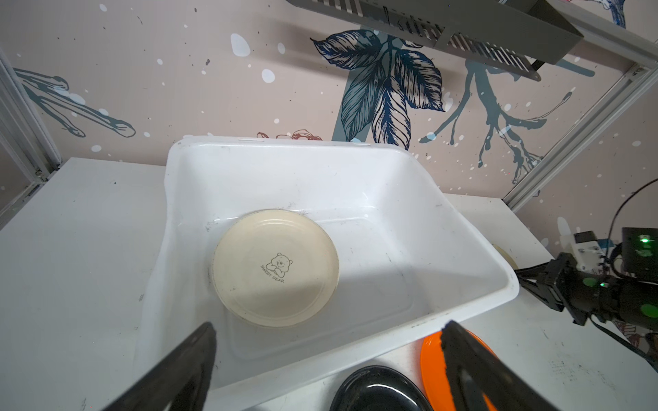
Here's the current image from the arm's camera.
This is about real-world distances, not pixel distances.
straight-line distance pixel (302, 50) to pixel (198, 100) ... 21 centimetres.
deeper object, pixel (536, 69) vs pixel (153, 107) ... Pixel (153, 107).
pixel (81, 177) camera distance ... 41 centimetres.
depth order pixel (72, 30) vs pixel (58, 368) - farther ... Pixel (72, 30).
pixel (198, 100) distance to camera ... 43 centimetres.
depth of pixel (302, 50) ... 41 centimetres.
